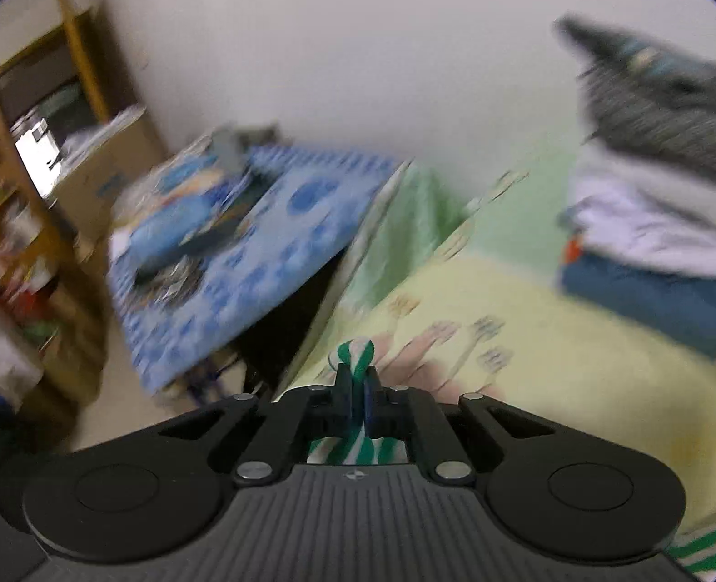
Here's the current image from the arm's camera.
Please estimate how far point (136,76) lies from point (235,183). Give it in centimetres. Leave out the unit.

121.4

i need the depth for point (136,76)
Give it in centimetres. Leave out the unit.

103.3

how far past point (557,392) is point (238,298), depth-wise
Give it in centimetres. Leave out the unit.

17.0

Point (394,263) is how far from the camera in centimetres? Leave out the unit.

42.0

depth from camera for point (235,183)
Give it in centimetres. Leave out the unit.

51.0

For this image, determine the depth of point (484,416). Give it in centimetres. Leave out the unit.

7.8

How far away from the viewer does point (436,81) sit in centimetres? Leave out the unit.

40.7

